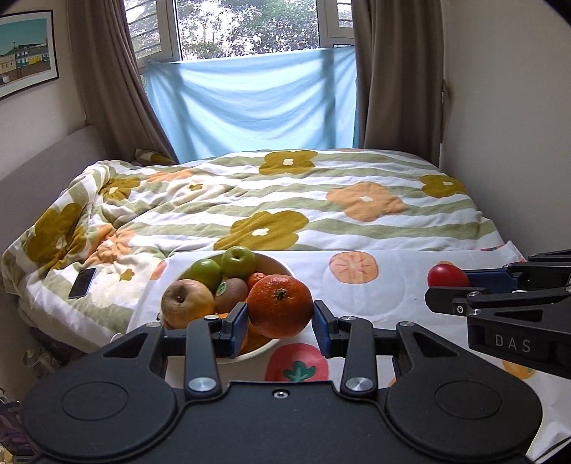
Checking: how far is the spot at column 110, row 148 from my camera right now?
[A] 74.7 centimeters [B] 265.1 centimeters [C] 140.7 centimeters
C

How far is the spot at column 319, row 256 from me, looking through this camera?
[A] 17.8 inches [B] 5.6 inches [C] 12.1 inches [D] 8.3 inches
A

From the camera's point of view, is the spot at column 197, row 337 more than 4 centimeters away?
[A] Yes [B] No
A

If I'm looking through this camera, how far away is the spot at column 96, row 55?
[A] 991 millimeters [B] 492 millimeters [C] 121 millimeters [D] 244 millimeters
A

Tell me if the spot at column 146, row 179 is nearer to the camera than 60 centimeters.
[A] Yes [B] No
B

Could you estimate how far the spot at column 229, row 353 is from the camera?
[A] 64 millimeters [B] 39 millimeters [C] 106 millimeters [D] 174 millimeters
C

